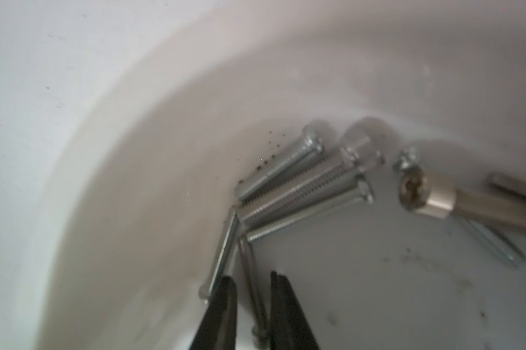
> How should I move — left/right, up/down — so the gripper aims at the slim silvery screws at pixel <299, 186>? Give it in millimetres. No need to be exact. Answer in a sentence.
Translate 16 millimeters to the right and 36 millimeters up.
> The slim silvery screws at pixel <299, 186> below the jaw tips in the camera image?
No.
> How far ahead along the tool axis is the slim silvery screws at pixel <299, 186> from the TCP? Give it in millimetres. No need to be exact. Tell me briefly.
Around 8 millimeters to go.
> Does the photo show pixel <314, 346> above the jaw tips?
No.
